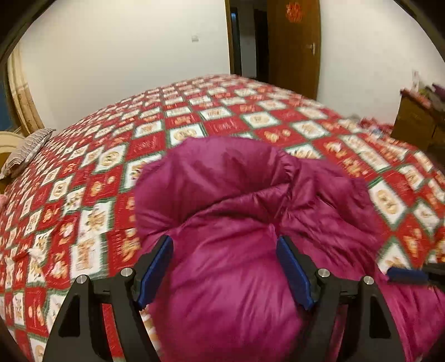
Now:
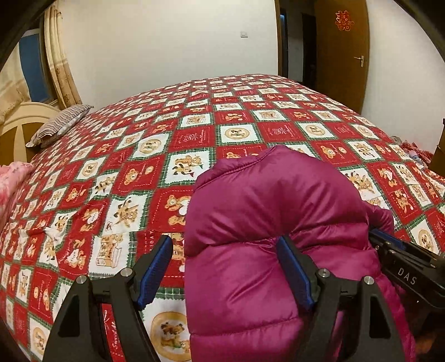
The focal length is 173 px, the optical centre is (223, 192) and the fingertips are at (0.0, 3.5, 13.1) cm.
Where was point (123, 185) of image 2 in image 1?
[90, 196]
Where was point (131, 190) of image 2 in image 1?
[97, 200]
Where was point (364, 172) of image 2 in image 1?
[309, 148]
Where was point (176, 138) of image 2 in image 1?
[132, 148]
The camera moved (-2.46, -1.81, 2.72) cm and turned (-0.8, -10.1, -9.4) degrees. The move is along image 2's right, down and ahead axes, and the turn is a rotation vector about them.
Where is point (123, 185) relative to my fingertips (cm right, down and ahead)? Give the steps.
Match in image 1: (90, 196)
Lens distortion: too large to triangulate
Depth ~ 24.3 cm
Right of the camera ~ -16.0 cm
Down from the camera ~ -1.1 cm
From the fingertips = (right, down, depth) - fingertips = (-16.0, -1.1, 24.3) - (0.0, 3.5, 13.1) = (-16.0, -4.6, 11.2) cm
Is that point where the fingertips would close? no
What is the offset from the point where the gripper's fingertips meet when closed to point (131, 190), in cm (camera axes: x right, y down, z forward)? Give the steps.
Match in image 1: (97, 200)
Lens distortion: too large to triangulate
Depth ~ 23.0 cm
Right of the camera ~ -13.6 cm
Down from the camera ~ -0.2 cm
From the fingertips = (right, down, depth) - fingertips = (-13.6, -0.2, 23.0) - (0.0, 3.5, 13.1) = (-13.6, -3.7, 9.9) cm
Is that point where the fingertips would close? no
